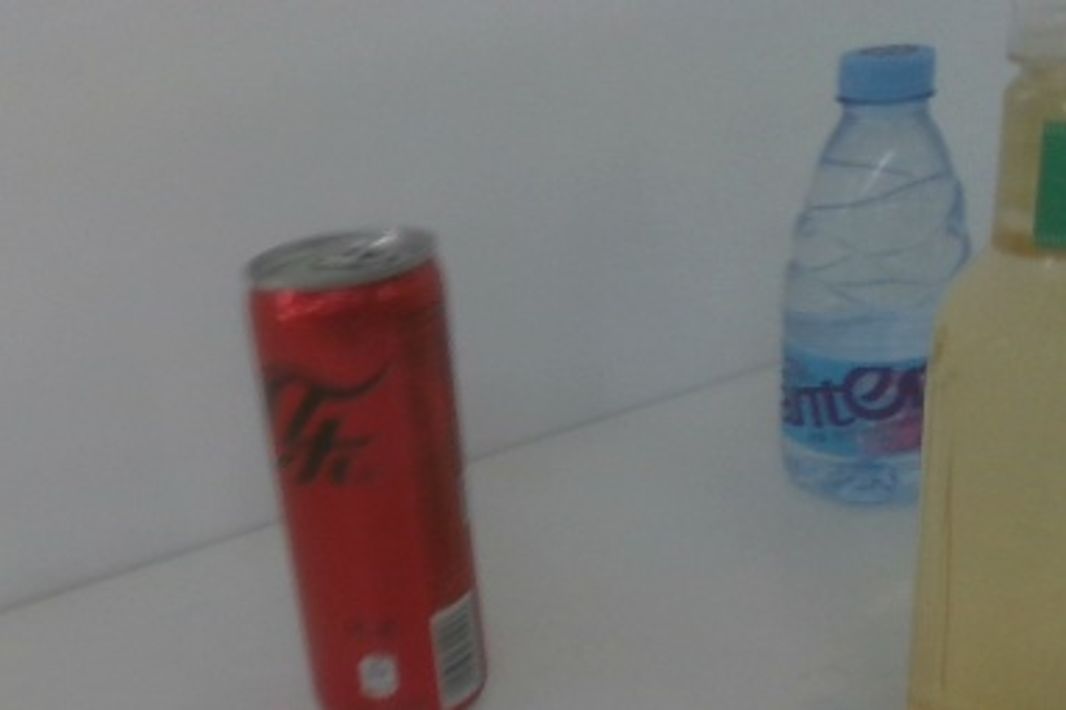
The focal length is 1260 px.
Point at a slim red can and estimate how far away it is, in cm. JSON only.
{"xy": [371, 480], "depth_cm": 33.9}
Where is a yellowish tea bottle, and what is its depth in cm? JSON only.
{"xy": [1064, 419], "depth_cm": 27.7}
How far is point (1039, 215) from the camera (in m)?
0.267
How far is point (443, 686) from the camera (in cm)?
37.8
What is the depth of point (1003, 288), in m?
0.276
